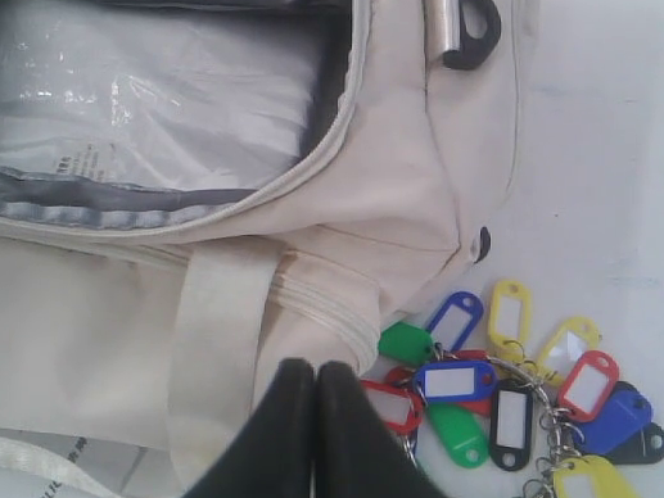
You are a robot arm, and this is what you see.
which of the plastic sheet at <125, 102> and the counter at <638, 153> does the camera see from farther away The counter
Is it the key tags at <510, 422> or the webbing strap at <221, 333> that's farther from the camera? The key tags
So how far away from us is the spot at pixel <127, 180> in this picture? Round it. 34 centimetres
